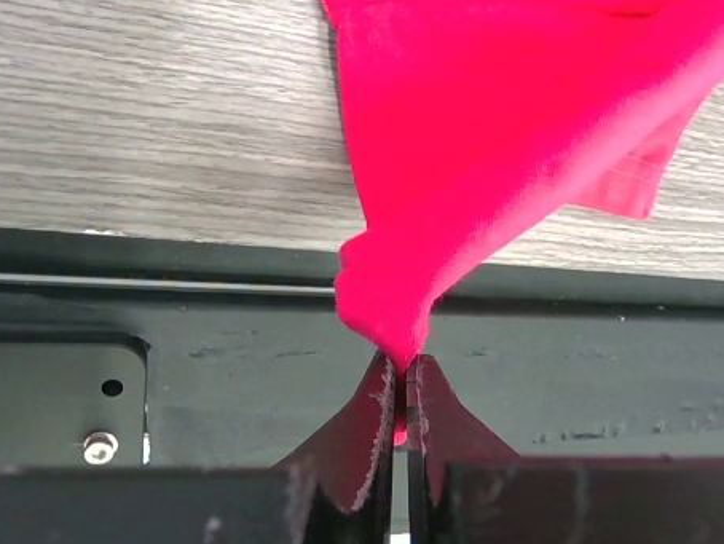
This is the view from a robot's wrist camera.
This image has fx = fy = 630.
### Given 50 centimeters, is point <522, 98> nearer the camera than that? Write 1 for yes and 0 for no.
1

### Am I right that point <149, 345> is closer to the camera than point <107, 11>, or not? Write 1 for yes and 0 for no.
0

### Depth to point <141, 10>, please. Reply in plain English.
The camera is separated from point <141, 10> by 17.6 centimeters.

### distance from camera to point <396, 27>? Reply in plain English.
The distance from the camera to point <396, 27> is 19.4 centimeters.

